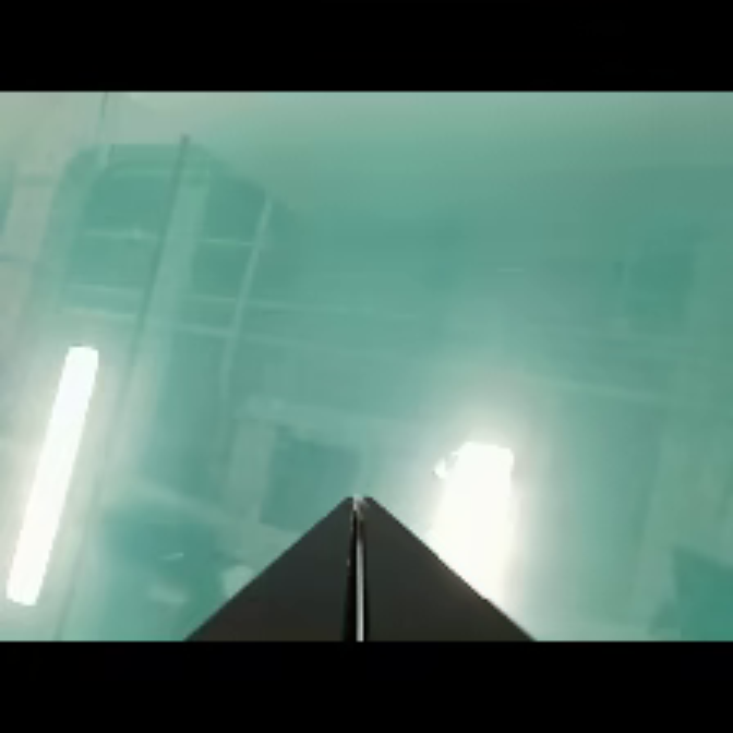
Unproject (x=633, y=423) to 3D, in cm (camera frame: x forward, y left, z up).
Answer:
(36.3, -15.2, -0.8)

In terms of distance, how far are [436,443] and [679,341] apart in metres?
0.129

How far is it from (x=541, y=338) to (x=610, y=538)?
0.106 m

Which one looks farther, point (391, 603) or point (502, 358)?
point (502, 358)

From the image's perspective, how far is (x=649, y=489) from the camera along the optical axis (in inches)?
13.99

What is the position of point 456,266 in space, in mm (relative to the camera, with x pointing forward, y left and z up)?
(419, -77, 78)

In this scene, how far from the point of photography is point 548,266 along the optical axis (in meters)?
0.394

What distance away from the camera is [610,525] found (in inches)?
14.23

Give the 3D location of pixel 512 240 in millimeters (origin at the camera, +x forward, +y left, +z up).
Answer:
(405, -105, 90)

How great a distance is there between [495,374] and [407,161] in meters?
0.140

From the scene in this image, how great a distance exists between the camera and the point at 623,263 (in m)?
0.375

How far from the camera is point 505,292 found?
1.324ft

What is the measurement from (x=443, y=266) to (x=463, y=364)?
58mm

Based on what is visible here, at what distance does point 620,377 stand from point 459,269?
0.344ft

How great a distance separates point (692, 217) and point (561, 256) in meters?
0.062

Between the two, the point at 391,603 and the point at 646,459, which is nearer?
the point at 391,603

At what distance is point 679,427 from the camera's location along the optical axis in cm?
35.3

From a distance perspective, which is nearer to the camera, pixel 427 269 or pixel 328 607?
pixel 328 607

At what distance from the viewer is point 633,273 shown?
372mm

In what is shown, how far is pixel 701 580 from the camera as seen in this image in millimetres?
339

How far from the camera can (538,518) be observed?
1.242 feet
